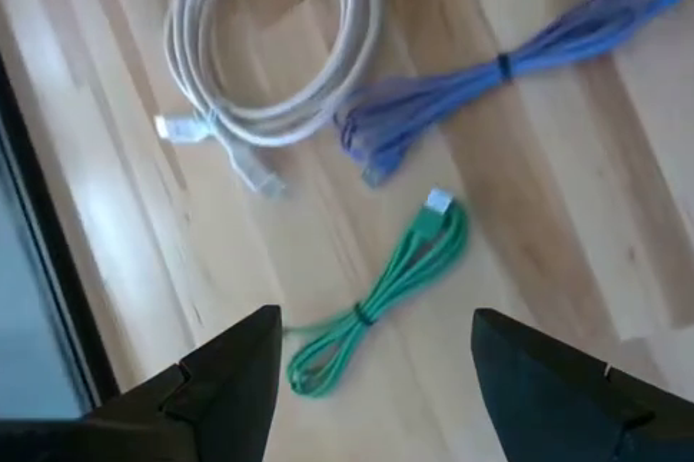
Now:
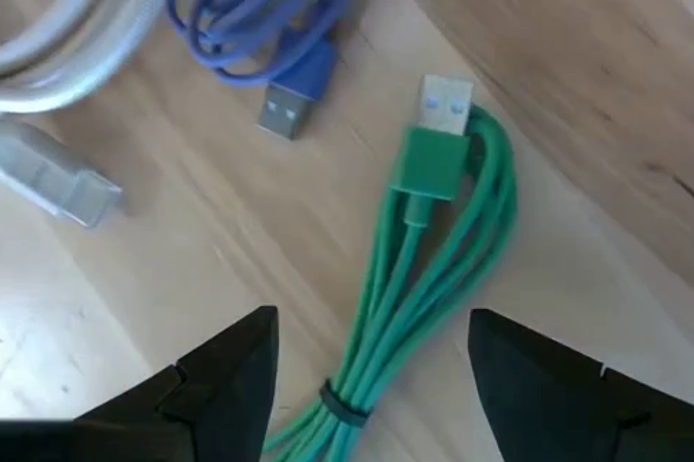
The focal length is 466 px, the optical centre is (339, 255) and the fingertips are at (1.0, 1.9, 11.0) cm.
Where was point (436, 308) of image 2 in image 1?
[414, 283]
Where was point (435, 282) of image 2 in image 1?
[415, 272]
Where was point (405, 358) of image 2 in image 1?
[394, 302]
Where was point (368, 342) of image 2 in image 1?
[381, 289]
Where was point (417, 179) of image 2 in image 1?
[419, 227]
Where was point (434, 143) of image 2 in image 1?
[429, 215]
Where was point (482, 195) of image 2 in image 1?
[445, 241]
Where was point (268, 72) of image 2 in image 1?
[369, 158]
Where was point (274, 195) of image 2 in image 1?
[357, 211]
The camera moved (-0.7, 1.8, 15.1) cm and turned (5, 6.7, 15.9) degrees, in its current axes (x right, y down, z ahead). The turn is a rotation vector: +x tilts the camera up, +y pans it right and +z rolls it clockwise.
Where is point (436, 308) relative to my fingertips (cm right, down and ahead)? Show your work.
Match in image 1: (414, 283)
Lens distortion: small
Corrected for the turn = (414, 283) rotated by (-5, -6.7, -15.9) degrees = (370, 309)
Shift in x = 370 - 436 = -66 px
Pixels from centre = 370 - 339 = 31 px
Depth = (focal length · move right - pixels from centre · move ahead) / shift = (466 · (-0.7) - 31 · 15.1) / (-66) = (-326.2 - 468.1) / (-66) = -794.3 / (-66) = 12.0 cm
Right of the camera = (x - centre x) · depth / focal length = (436 - 339) · 12.0 / 466 = 2.5 cm
Down from the camera = (y - centre y) · depth / focal length = (308 - 255) · 12.0 / 466 = 1.4 cm
Offset = (right, down, depth) - fingertips = (2.5, 1.4, 12.0) - (1.0, 1.9, 11.0) = (1.5, -0.5, 1.0) cm
Would the fingertips close on that exact spot? maybe
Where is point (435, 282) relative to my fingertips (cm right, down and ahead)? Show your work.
Match in image 1: (415, 272)
Lens distortion: small
Corrected for the turn = (415, 272) rotated by (-5, -6.7, -15.9) degrees = (368, 298)
Shift in x = 368 - 435 = -67 px
Pixels from centre = 368 - 339 = 29 px
Depth = (focal length · move right - pixels from centre · move ahead) / shift = (466 · (-0.7) - 29 · 15.1) / (-67) = (-326.2 - 437.9) / (-67) = -764.1 / (-67) = 11.4 cm
Right of the camera = (x - centre x) · depth / focal length = (435 - 339) · 11.4 / 466 = 2.3 cm
Down from the camera = (y - centre y) · depth / focal length = (282 - 255) · 11.4 / 466 = 0.7 cm
Offset = (right, down, depth) - fingertips = (2.3, 0.7, 11.4) - (1.0, 1.9, 11.0) = (1.3, -1.2, 0.4) cm
Would the fingertips close on that exact spot? maybe
